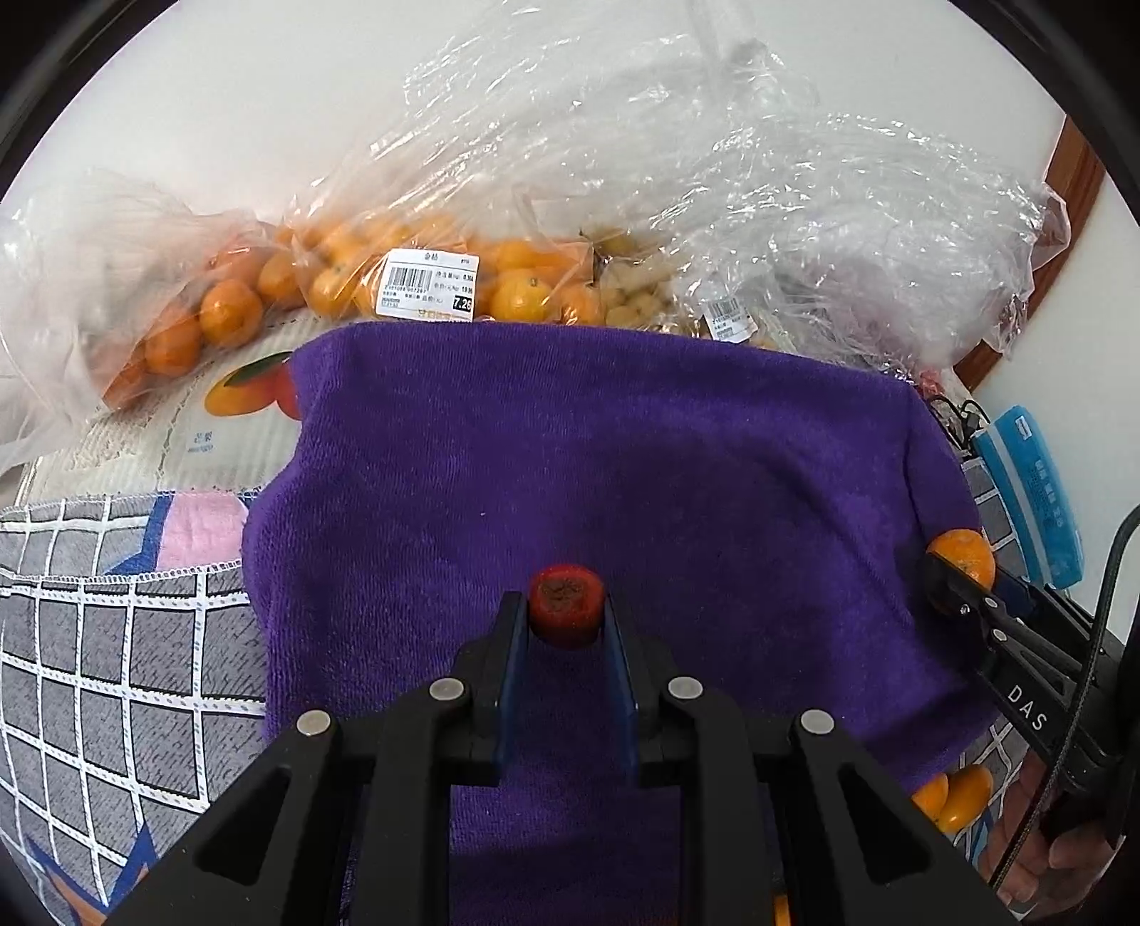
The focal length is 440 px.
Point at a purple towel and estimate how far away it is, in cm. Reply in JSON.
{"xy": [762, 503], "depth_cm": 18.4}
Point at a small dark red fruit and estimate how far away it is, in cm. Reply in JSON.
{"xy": [568, 596], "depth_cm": 11.3}
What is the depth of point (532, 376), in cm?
17.3
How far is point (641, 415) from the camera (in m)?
0.191
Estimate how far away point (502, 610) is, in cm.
10.6
